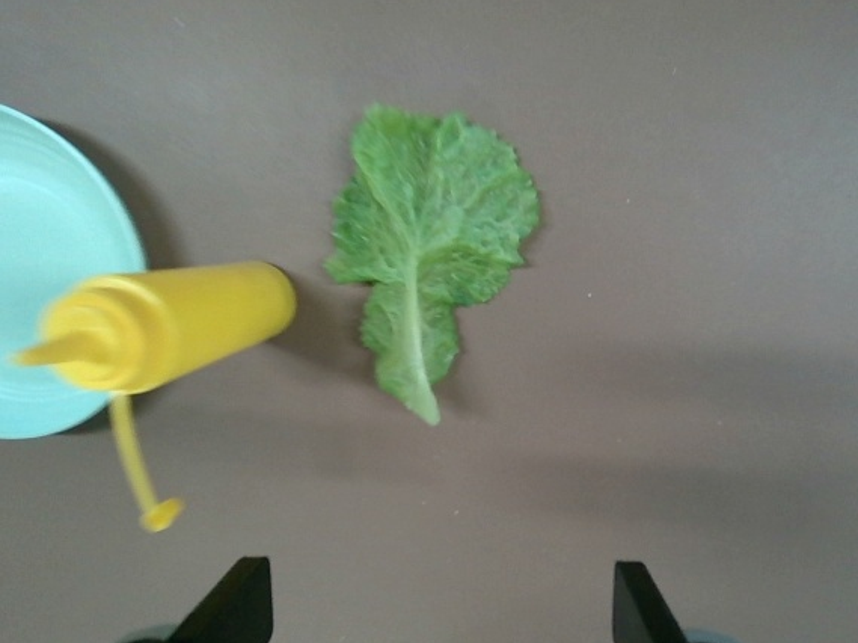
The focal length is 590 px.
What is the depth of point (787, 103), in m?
0.32
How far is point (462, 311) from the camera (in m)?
0.35
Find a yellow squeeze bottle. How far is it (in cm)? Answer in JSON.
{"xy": [128, 332], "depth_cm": 21.2}
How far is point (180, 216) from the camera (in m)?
0.35
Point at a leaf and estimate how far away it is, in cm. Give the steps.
Position in the image: (438, 209)
Edge pixels: (362, 340), (476, 126)
Span in pixels = sqrt((476 - 362)**2 + (340 - 126)**2) = 242 px
True span ~ 13.7 cm
Distance = focal length * true span / span in pixels = 590 * 13.7 / 242 = 33.4 cm
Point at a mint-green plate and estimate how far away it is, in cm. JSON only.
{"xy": [68, 231], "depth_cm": 34.6}
